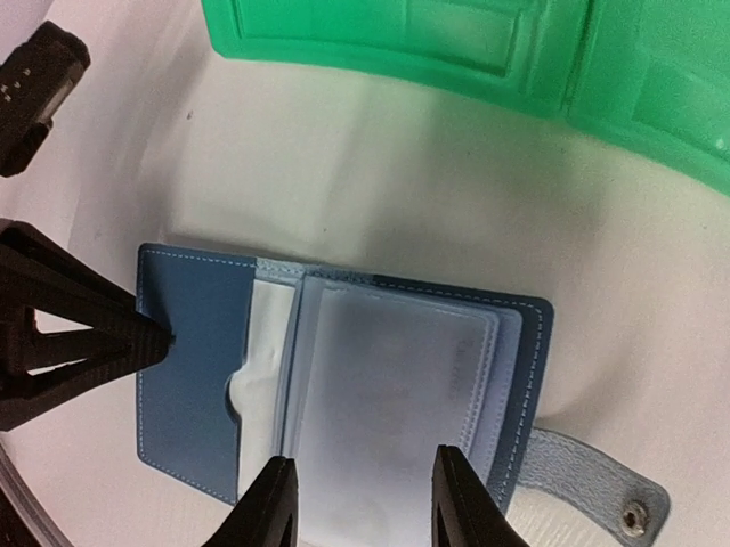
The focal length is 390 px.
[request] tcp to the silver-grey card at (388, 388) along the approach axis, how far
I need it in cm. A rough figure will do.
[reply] Still 3 cm.
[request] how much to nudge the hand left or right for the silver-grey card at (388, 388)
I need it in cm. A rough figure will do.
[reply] 1 cm to the right to line up with the silver-grey card at (388, 388).
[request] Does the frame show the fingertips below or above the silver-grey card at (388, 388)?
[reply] The fingertips appear below the silver-grey card at (388, 388) in the frame.
